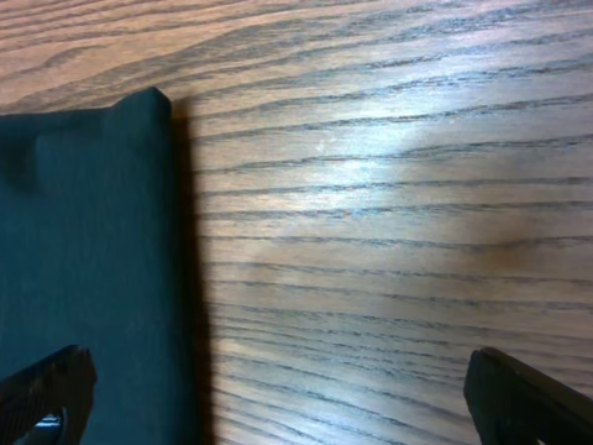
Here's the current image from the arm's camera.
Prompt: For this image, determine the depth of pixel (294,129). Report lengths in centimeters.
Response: It's 14.2 centimeters away.

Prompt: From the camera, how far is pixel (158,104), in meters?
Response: 0.143 meters.

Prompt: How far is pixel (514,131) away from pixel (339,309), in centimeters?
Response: Roughly 8.0 centimeters.

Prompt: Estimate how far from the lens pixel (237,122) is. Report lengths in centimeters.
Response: Depth: 14.9 centimeters.

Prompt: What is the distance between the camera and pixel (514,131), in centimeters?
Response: 12.2 centimeters from the camera.

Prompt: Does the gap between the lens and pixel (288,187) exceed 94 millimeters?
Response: yes

